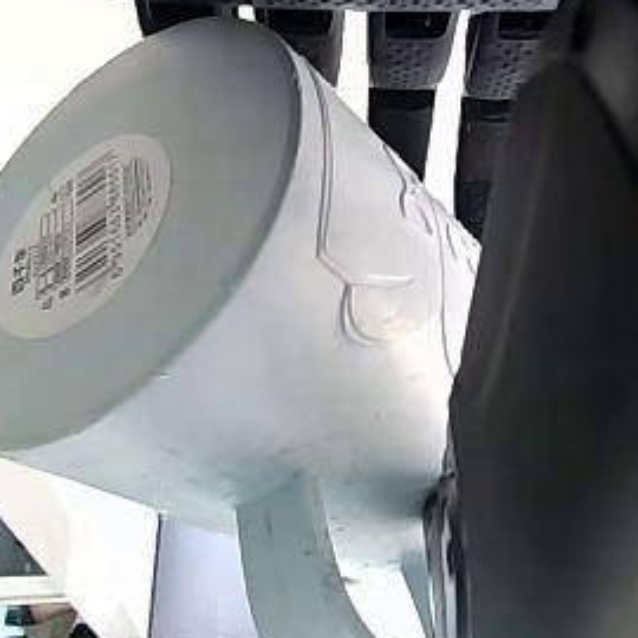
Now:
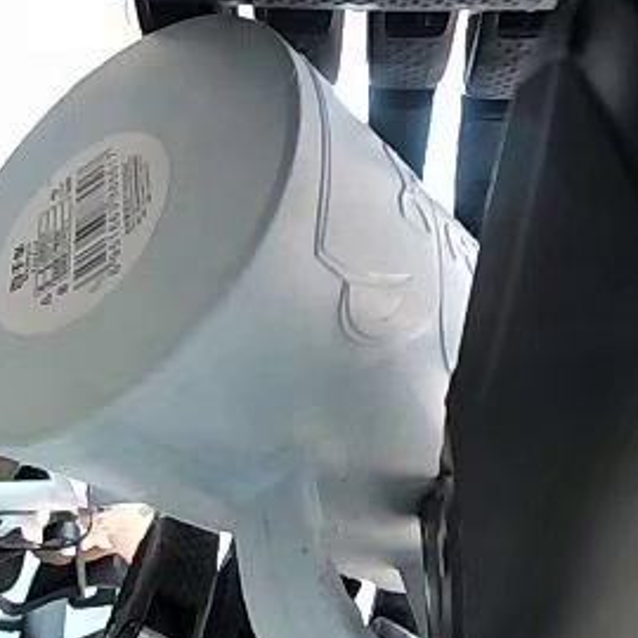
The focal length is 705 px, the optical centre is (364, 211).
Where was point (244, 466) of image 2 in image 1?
moved
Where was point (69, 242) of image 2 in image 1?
moved
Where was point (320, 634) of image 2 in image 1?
moved
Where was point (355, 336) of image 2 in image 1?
moved
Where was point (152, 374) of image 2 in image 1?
moved
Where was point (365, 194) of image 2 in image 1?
moved
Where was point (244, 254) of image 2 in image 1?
moved
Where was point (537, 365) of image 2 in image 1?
on the gripper
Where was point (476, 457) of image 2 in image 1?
on the gripper
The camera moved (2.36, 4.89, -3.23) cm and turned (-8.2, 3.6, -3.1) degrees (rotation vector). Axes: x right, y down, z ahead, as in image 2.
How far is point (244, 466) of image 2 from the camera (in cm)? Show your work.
Match in image 1: it moved, so can't triangulate
Estimated depth: about 9.1 cm
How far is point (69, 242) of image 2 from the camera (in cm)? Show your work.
Match in image 1: it moved, so can't triangulate
Estimated depth: about 9.9 cm
